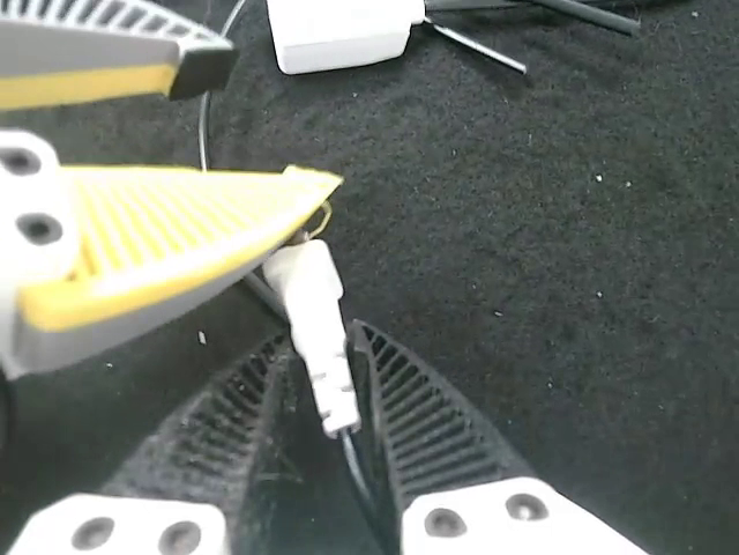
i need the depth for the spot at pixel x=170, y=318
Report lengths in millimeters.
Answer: Roughly 84 mm from the viewpoint.
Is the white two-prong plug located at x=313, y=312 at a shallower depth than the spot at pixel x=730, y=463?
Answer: yes
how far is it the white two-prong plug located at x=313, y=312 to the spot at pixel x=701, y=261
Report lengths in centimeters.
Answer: Around 15.2 cm.
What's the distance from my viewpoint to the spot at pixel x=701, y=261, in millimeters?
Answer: That's 189 mm.
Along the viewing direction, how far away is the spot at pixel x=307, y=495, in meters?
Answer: Its depth is about 0.166 m.
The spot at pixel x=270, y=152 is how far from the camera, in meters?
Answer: Roughly 0.194 m.
